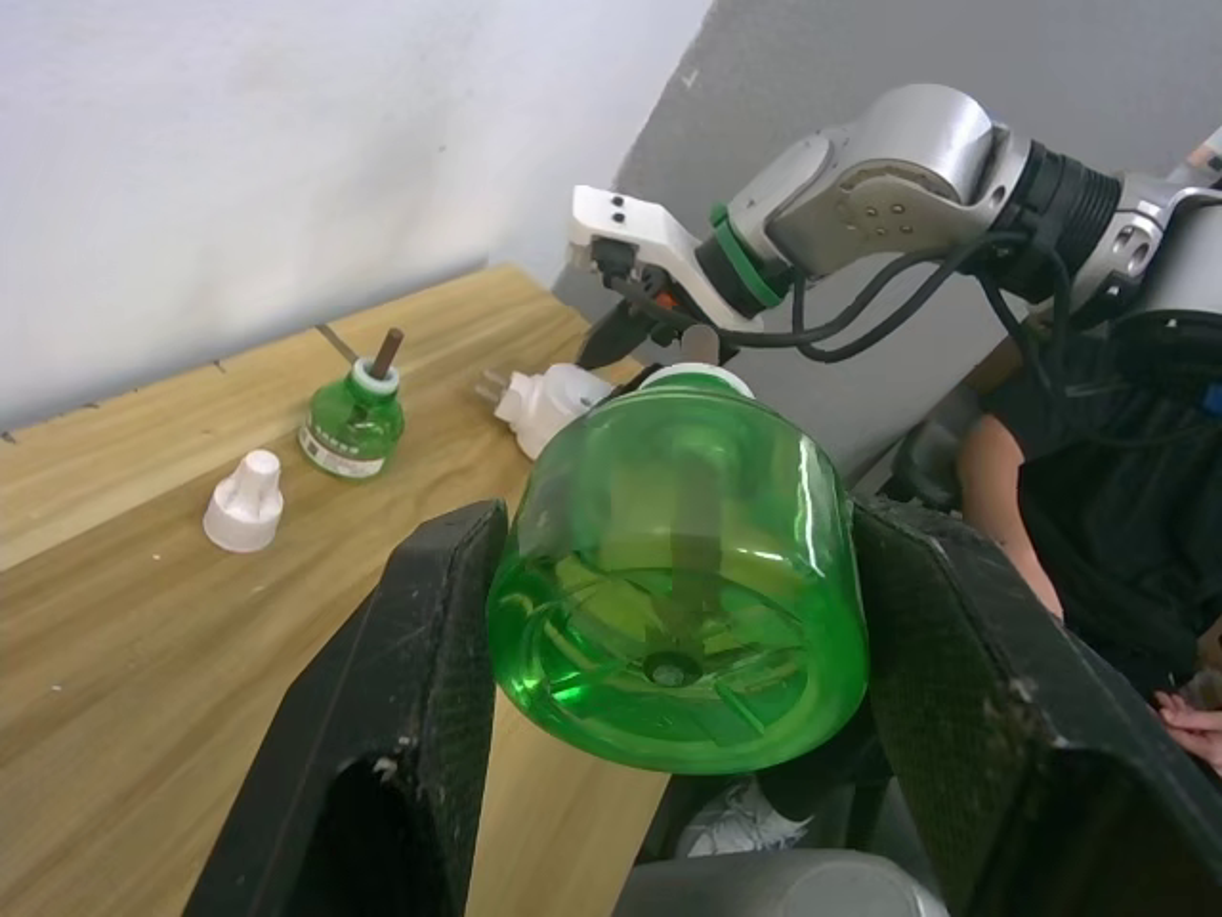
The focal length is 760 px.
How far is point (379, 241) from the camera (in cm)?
43.2
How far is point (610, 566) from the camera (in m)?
0.078
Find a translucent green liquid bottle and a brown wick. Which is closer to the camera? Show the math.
Translucent green liquid bottle: at (676, 629), depth ≈ 8.2 cm
Brown wick: at (384, 363), depth ≈ 32.5 cm
Comparison: 8.2 < 32.5
Answer: translucent green liquid bottle
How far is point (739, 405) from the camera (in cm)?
9.6
